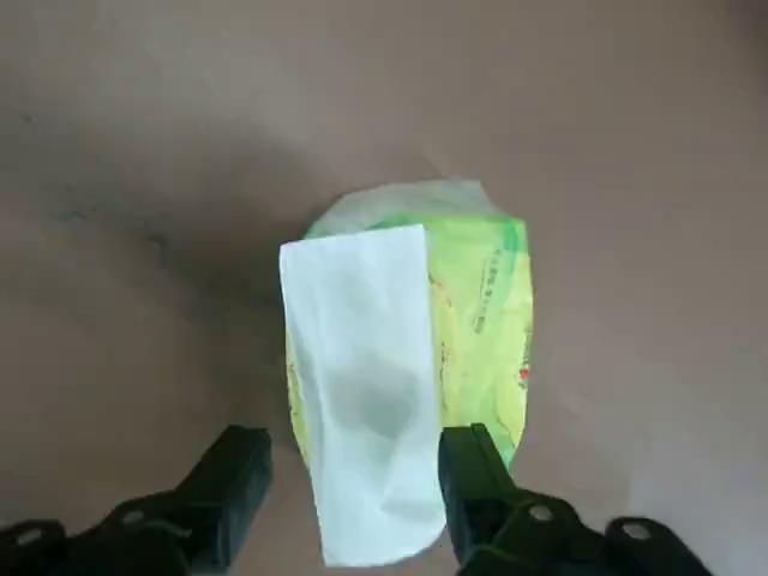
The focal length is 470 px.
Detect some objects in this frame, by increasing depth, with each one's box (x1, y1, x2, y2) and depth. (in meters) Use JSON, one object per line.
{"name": "white paper tissue", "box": [280, 226, 445, 566], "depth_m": 0.164}
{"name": "green plastic tissue pack", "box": [287, 181, 533, 466], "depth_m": 0.182}

